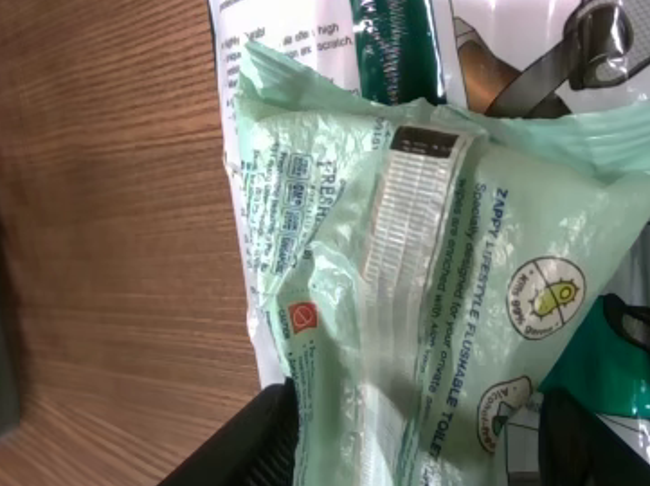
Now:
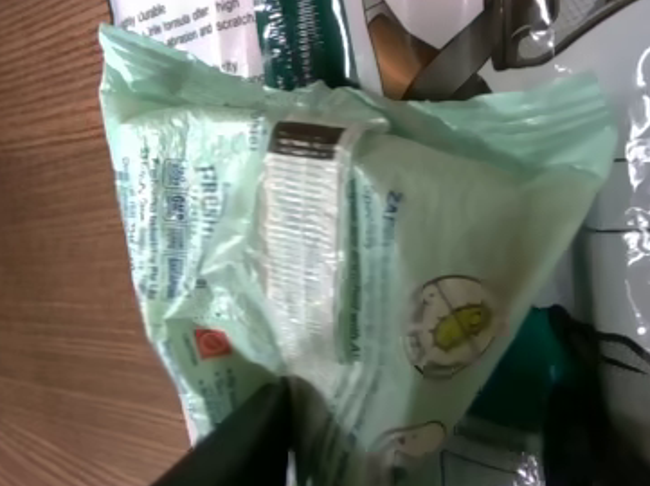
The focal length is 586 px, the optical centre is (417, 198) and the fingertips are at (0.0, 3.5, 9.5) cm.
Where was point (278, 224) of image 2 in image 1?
[390, 209]
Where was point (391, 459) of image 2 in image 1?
[496, 409]
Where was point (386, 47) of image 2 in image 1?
[473, 69]
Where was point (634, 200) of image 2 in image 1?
out of view
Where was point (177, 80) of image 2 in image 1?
[298, 89]
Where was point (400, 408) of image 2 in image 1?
[496, 365]
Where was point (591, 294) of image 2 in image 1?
out of view
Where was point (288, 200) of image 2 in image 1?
[404, 190]
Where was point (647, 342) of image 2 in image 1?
out of view
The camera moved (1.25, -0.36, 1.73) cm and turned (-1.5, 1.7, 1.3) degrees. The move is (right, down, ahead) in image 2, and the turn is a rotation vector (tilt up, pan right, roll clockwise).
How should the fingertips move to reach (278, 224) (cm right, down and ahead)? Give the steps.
Same point in image 1: (390, 209)
Lens distortion: small
Corrected for the turn = (390, 209) rotated by (1.5, -1.7, -1.3) degrees = (373, 194)
Disparity in x = 373 - 278 = 95 px
Pixels from centre = 373 - 417 = -44 px
Depth = (focal length × move right - pixels from centre × move ahead) / disparity = (586 × 1.25 - (-44) × 1.73) / 95 = (732.5 - (-76.12)) / 95 = 808.62 / 95 = 8.5 cm
Right of the camera = (x - centre x) × depth / focal length = (278 - 417) × 8.5 / 586 = -2.0 cm
Down from the camera = (y - centre y) × depth / focal length = (224 - 198) × 8.5 / 586 = 0.4 cm
Offset = (right, down, depth) - fingertips = (-2.0, 0.4, 8.5) - (0.0, 3.5, 9.5) = (-2.0, -3.1, -1.0) cm
Would the fingertips close on that exact spot? no
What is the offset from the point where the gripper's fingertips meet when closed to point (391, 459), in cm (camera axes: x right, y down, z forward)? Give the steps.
Same point in image 1: (496, 409)
Lens distortion: small
Corrected for the turn = (496, 409) rotated by (1.5, -1.7, -1.3) degrees = (482, 389)
Disparity in x = 482 - 391 = 91 px
Pixels from centre = 482 - 417 = 65 px
Depth = (focal length × move right - pixels from centre × move ahead) / disparity = (586 × 1.25 - 65 × 1.73) / 91 = (732.5 - 112.45) / 91 = 620.05 / 91 = 6.8 cm
Right of the camera = (x - centre x) × depth / focal length = (391 - 417) × 6.8 / 586 = -0.3 cm
Down from the camera = (y - centre y) × depth / focal length = (459 - 198) × 6.8 / 586 = 3.0 cm
Offset = (right, down, depth) - fingertips = (-0.3, 3.0, 6.8) - (0.0, 3.5, 9.5) = (-0.3, -0.5, -2.7) cm
Would the fingertips close on that exact spot? maybe
